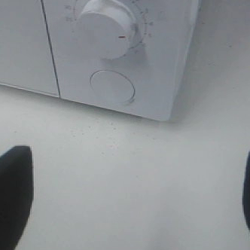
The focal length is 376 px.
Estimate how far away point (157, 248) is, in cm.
24.5
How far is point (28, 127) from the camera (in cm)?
30.7
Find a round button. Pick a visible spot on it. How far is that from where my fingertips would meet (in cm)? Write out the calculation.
Where the fingertips would meet: at (143, 174), depth ≈ 12.0 cm
Round button: at (113, 88), depth ≈ 28.3 cm
Ahead = object depth - fingertip depth = 28.3 - 12.0 = 16.3 cm
Right of the fingertips ≈ -2.2 cm
Down from the fingertips ≈ -2.2 cm
Distance = √(ahead² + right² + down²) = √(16.3² + (-2.2)² + (-2.2)²) = 16.6 cm
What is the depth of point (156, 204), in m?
0.266
